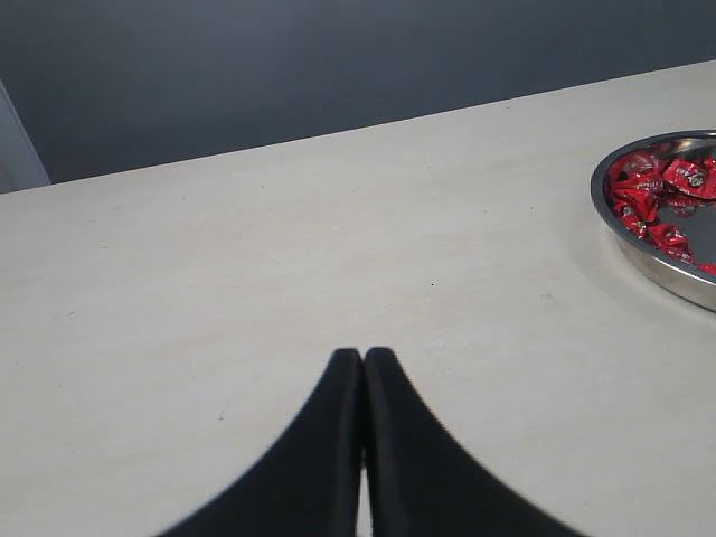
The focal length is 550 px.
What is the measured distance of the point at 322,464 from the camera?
7.4cm

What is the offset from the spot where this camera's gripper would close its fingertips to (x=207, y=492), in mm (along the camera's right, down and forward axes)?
(-82, 103, 180)

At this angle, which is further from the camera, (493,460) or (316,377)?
(316,377)

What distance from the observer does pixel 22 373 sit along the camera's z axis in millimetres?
399

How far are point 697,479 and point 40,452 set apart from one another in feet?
1.207

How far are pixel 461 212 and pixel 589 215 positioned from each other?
110mm

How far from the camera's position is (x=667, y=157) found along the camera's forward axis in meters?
0.487

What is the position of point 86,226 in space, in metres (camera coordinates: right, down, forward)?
(-0.276, -0.018, 0.568)

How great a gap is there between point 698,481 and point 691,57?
928 millimetres

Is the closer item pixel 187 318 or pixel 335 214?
pixel 187 318

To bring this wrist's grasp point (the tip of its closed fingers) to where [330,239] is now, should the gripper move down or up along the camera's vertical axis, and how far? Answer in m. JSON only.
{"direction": "up", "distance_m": 0.035}

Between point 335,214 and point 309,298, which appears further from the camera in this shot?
point 335,214

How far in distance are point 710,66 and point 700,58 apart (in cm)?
27.7

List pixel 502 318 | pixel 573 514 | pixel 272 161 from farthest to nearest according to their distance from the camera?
pixel 272 161, pixel 502 318, pixel 573 514

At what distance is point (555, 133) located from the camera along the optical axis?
0.629 metres

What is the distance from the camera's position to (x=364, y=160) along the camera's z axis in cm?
62.7

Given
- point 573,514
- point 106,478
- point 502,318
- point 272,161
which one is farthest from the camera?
point 272,161

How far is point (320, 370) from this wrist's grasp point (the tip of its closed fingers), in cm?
25.0

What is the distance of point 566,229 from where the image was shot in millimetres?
472

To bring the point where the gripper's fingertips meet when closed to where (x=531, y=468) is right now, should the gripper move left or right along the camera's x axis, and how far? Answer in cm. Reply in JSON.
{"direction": "right", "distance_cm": 9.1}

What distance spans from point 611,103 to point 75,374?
641 mm

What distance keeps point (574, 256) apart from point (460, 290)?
3.90 inches

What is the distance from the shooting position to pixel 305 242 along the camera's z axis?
0.503 metres

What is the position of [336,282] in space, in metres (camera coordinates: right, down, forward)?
(-0.016, 0.032, 0.448)

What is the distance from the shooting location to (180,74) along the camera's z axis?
83.4 centimetres

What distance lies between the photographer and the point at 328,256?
0.479 metres

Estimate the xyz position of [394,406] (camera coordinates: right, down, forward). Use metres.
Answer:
(0.006, 0.027, 0.090)
